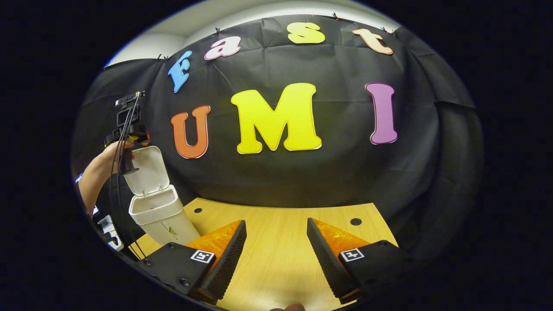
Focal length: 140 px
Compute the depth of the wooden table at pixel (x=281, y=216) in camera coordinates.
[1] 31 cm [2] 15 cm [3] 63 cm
[3]
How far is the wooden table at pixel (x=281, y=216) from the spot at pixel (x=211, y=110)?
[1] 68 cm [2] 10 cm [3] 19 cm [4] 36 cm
[1]
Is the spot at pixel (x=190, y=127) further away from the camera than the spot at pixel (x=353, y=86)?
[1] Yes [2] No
[1]
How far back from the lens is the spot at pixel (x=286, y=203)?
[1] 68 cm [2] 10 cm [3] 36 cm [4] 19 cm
[1]
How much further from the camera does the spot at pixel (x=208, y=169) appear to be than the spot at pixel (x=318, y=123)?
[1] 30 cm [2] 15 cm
[2]
